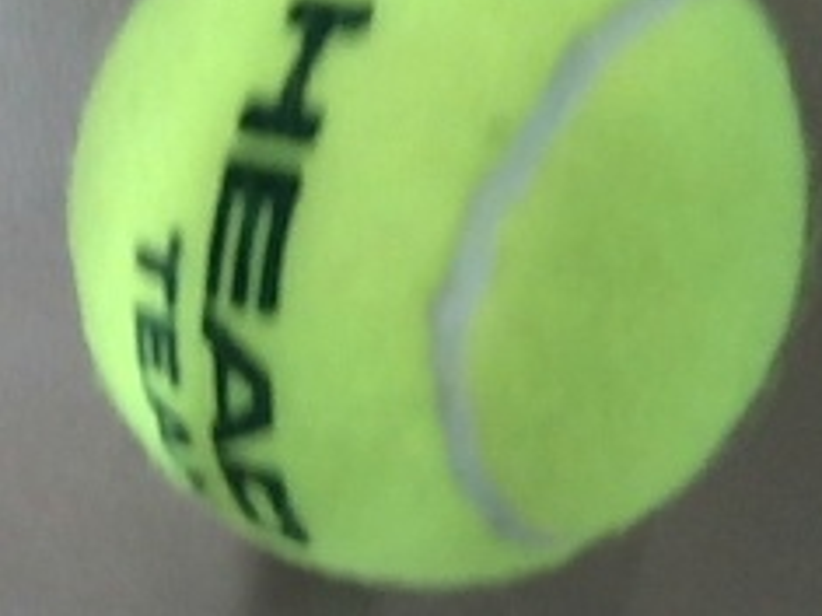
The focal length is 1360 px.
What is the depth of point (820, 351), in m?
0.15
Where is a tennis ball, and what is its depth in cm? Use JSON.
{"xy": [445, 204], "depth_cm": 11.1}
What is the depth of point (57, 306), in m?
0.16
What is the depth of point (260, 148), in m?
0.11
